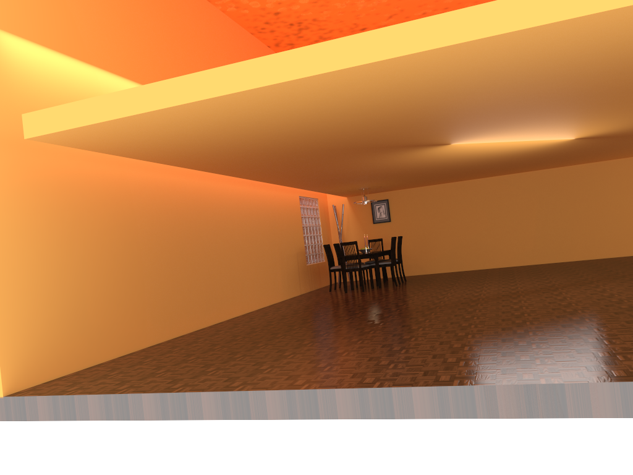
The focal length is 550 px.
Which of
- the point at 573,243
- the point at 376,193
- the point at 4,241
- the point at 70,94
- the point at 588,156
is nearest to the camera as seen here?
the point at 4,241

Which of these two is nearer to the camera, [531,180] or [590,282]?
[590,282]

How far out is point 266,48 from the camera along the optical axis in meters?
9.10

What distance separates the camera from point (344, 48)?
2936 mm

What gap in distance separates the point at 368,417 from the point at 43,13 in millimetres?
4088

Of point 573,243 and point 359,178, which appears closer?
point 359,178

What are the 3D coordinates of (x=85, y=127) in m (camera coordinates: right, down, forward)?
(-1.49, -0.71, 3.54)

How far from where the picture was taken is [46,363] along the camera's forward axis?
13.6 ft

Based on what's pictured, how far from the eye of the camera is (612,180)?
9.66 metres

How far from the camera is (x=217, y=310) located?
21.8 ft

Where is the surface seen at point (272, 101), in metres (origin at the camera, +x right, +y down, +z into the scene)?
(-0.27, -0.85, 3.43)

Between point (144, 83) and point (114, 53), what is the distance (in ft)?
1.57

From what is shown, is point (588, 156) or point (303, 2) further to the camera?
point (588, 156)

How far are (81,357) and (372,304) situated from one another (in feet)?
11.3

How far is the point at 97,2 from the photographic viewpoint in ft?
17.0

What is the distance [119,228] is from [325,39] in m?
5.51

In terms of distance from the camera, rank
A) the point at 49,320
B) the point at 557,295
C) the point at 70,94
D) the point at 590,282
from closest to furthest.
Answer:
the point at 49,320
the point at 70,94
the point at 557,295
the point at 590,282

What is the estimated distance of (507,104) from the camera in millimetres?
4277

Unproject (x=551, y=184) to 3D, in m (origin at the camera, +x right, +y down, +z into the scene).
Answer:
(4.28, -0.96, 9.98)

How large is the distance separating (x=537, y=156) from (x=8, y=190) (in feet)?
22.0

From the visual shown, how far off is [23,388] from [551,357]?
11.7 ft

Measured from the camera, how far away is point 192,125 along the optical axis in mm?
3796

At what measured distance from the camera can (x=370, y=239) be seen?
11079 millimetres
